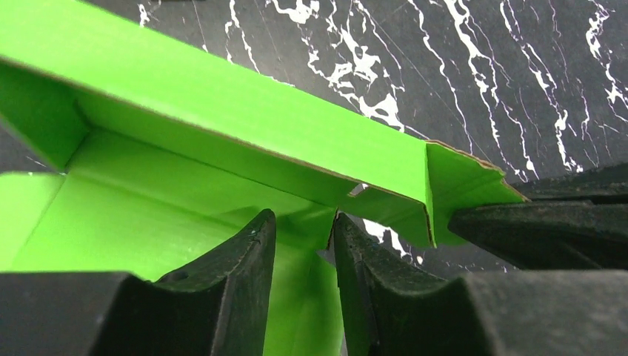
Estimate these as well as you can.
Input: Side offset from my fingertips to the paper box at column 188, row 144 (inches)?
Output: 1.9 inches left
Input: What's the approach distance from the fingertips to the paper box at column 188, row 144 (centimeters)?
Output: 1.8 centimeters
